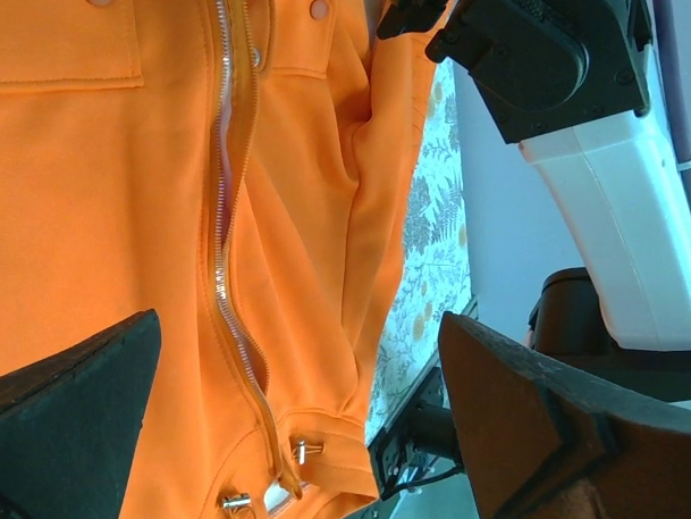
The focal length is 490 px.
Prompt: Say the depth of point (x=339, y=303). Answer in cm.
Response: about 47.2 centimeters

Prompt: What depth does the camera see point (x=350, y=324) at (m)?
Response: about 0.484 meters

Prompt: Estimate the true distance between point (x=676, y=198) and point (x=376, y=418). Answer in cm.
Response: about 41.3 centimeters

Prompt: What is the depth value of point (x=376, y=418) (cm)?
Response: about 58.0 centimeters

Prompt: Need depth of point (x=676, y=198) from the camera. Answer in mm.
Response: about 255 millimeters

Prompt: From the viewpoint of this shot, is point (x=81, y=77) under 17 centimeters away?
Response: no

